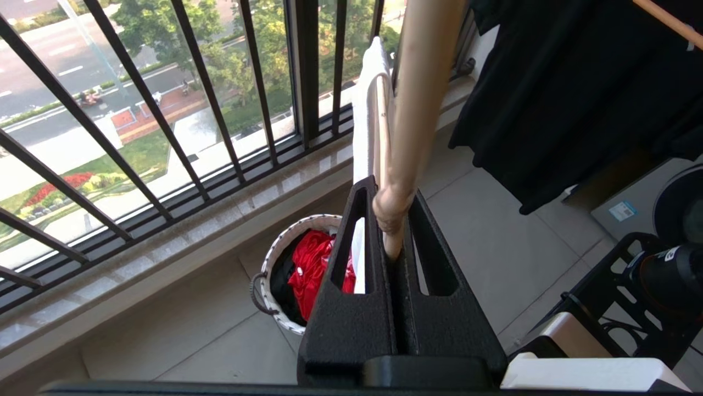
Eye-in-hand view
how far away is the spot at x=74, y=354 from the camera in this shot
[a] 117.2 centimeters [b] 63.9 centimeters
[a]

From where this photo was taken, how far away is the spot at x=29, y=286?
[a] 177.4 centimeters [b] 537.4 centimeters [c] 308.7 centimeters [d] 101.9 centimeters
[d]

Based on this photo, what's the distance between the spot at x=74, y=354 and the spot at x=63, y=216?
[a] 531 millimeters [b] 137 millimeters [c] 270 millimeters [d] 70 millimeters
[a]

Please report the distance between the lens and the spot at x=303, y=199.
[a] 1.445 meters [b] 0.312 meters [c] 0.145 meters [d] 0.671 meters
[a]

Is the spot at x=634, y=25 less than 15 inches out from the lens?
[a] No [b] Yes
[a]

